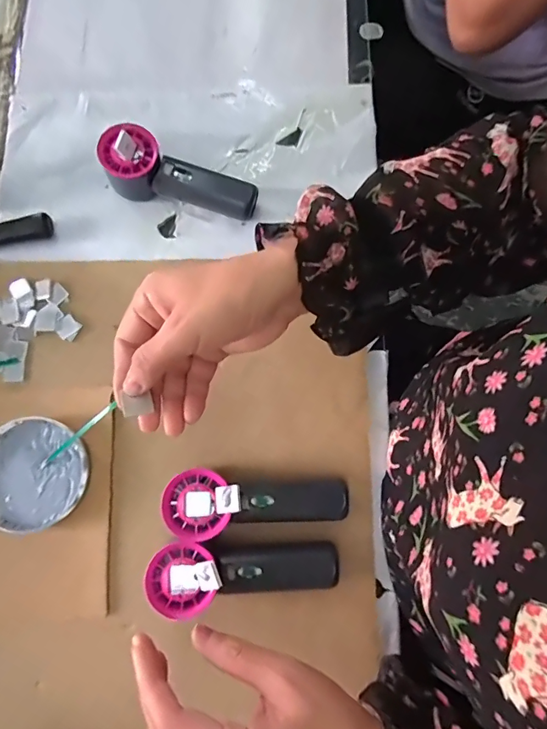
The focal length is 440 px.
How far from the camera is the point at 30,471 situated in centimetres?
40.5

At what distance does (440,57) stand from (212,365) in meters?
0.624

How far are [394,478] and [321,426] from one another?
0.253 feet

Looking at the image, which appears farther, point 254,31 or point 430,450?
point 254,31

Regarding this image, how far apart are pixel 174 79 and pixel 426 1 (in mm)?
403

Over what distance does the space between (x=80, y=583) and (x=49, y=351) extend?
0.220 metres

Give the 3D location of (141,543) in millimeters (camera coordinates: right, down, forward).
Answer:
(-121, 164, 404)

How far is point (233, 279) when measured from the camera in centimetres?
26.5

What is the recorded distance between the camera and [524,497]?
0.210m

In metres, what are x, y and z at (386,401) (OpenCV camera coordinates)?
(0.110, 0.036, 0.428)

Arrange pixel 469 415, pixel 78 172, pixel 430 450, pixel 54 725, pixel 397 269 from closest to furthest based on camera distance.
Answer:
pixel 469 415
pixel 397 269
pixel 430 450
pixel 54 725
pixel 78 172

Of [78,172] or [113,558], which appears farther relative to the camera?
[78,172]

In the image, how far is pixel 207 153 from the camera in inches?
18.95

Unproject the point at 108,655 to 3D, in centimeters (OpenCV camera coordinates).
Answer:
(-14.4, 25.4, 38.4)

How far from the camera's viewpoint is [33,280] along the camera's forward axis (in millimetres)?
454

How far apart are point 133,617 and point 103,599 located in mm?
31

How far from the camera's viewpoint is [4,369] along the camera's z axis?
432 millimetres

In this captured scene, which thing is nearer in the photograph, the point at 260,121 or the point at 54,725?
the point at 54,725

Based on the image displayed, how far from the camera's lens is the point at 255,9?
53.6cm

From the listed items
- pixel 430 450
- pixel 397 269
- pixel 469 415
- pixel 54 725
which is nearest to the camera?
pixel 469 415

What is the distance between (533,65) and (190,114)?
470 millimetres

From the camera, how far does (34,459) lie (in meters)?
0.409

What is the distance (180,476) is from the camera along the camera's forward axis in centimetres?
36.5
